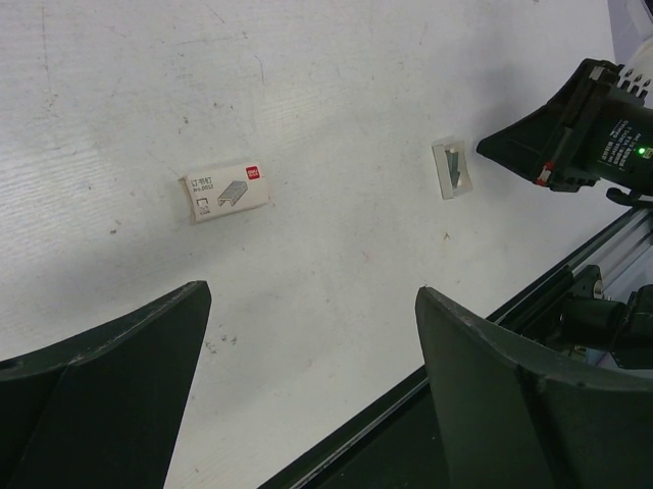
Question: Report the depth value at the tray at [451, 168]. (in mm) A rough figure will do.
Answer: Approximately 397 mm.

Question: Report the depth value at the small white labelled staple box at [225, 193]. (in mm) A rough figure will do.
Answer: Approximately 261 mm.

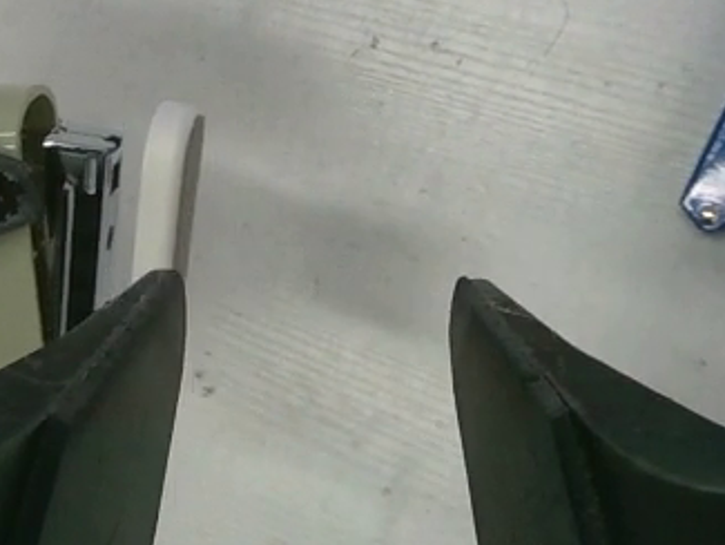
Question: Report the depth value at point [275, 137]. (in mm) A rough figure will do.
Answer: Approximately 346 mm.

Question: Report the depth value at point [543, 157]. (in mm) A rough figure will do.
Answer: Approximately 316 mm.

